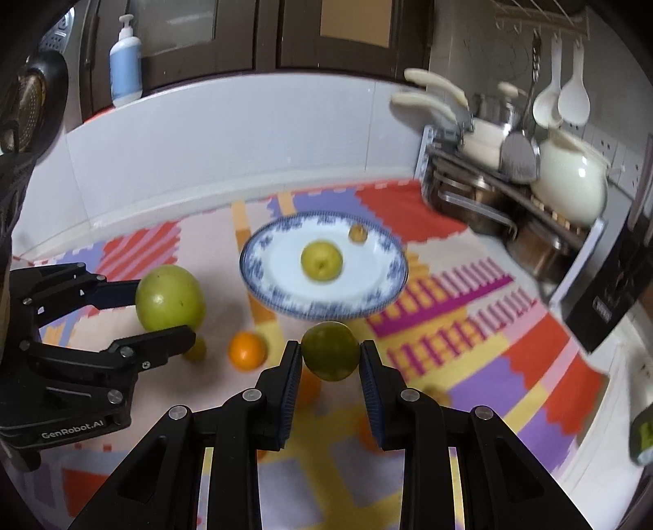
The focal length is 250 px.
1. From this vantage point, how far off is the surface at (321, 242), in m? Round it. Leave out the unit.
0.29
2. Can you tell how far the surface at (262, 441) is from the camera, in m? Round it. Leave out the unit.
0.06
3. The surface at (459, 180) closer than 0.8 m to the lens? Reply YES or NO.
YES
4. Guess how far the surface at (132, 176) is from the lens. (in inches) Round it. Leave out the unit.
12
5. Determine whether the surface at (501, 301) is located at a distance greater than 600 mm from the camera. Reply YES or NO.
NO
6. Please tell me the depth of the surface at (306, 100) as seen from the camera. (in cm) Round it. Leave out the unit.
35
